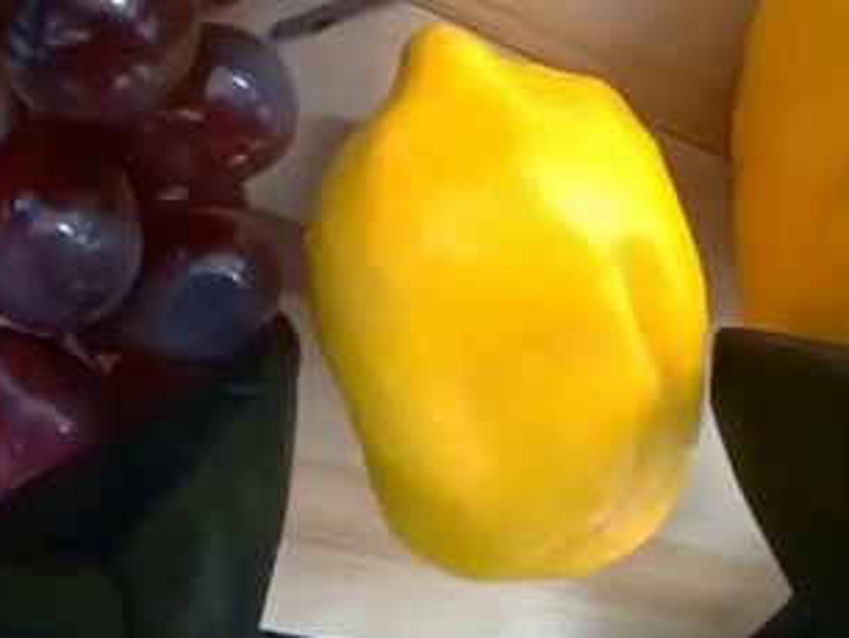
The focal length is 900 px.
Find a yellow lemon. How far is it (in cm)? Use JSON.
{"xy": [506, 264], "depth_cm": 9.0}
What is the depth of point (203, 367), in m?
0.095
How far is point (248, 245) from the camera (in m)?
0.094
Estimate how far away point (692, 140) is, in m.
0.135
